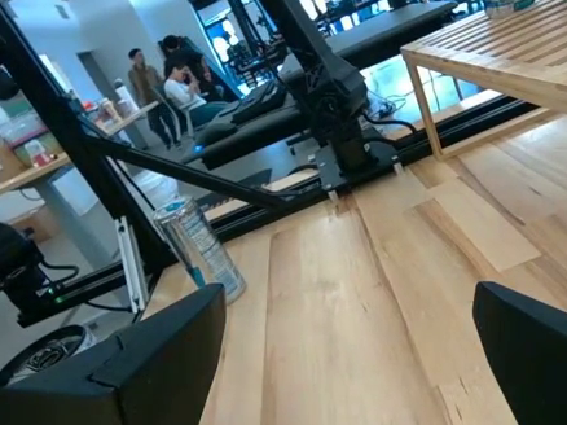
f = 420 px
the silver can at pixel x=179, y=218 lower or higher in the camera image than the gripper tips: higher
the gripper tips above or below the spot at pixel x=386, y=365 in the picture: above
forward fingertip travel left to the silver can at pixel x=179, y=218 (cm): 34
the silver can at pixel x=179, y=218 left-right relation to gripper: left
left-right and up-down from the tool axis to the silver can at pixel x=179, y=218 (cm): left: 16, down: 10
